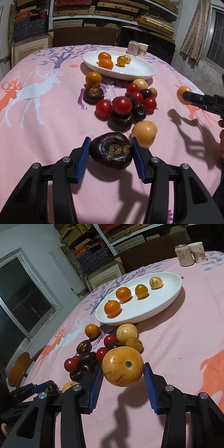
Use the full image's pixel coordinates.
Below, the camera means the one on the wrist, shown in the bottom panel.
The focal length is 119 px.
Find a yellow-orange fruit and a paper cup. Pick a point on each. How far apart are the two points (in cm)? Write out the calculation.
Yellow-orange fruit: pixel (122, 368), depth ≈ 11.4 cm
Paper cup: pixel (199, 252), depth ≈ 31.3 cm
Offset across the image ≈ 47.2 cm
Depth offset = 31.3 - 11.4 = 19.9 cm
Total distance = √(offset across the image² + depth offset²) = √(47.2² + 19.9²) = 51.2 cm
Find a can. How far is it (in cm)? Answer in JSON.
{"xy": [184, 255], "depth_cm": 34.5}
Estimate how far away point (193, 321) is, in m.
0.18
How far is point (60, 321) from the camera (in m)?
1.38
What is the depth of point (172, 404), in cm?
6.1
